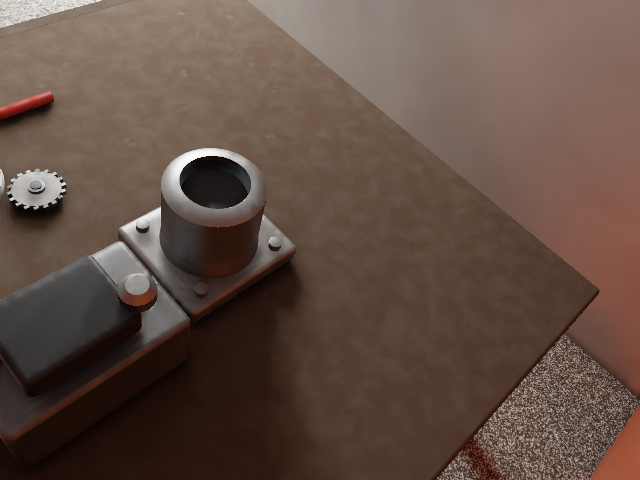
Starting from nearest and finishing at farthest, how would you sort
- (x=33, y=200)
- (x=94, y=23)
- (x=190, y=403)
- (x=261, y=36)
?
1. (x=190, y=403)
2. (x=33, y=200)
3. (x=94, y=23)
4. (x=261, y=36)

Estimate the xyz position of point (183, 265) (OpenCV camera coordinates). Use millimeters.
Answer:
(-250, 47, 1093)

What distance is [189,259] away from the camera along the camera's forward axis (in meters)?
1.070

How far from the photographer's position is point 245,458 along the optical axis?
963 millimetres

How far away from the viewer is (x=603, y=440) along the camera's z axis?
200.9 centimetres

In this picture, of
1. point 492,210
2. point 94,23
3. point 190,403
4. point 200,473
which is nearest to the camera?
point 200,473

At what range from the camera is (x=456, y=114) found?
6.973 feet

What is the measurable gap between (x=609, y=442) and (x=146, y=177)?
1739mm

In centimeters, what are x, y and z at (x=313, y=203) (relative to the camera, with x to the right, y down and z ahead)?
(-1.4, -8.1, 132.5)

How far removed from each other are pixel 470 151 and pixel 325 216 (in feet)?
3.405

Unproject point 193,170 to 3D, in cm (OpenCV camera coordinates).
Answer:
(-23.4, -12.8, 110.0)

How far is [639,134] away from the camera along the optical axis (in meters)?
1.701

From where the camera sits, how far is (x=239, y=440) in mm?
978

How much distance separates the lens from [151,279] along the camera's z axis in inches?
34.57

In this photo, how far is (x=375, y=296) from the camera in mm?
1209

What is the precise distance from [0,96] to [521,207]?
64.62 inches

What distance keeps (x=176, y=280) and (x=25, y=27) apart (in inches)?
33.55

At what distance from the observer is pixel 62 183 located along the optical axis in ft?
3.911

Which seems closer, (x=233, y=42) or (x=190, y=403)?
(x=190, y=403)

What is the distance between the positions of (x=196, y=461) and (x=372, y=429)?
303 mm

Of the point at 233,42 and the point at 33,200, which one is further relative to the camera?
the point at 233,42

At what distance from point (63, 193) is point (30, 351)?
0.468m

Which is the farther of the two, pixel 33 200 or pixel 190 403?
pixel 33 200
